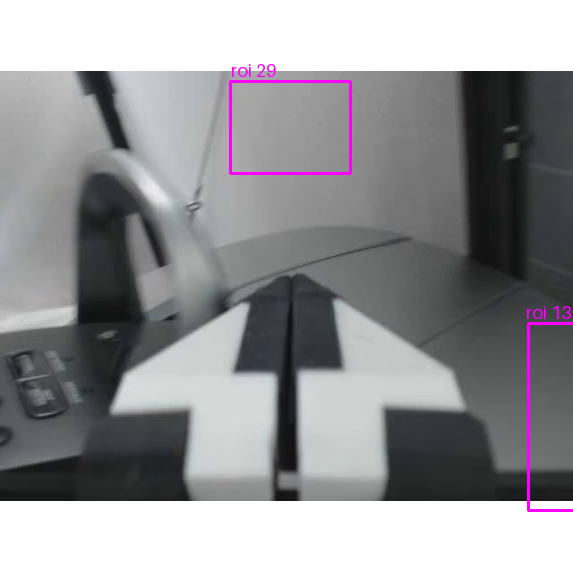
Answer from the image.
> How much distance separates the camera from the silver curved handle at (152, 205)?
5.8 inches
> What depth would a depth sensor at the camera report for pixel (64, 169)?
30.4 inches
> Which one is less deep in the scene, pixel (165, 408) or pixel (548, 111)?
pixel (165, 408)
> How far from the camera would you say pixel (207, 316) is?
5.6 inches
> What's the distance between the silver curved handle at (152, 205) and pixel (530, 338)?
5.8 inches
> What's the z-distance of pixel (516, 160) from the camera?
9.6 inches
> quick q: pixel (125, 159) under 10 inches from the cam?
yes
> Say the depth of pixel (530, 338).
8.4 inches
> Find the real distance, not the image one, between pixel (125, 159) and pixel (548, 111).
6.7 inches
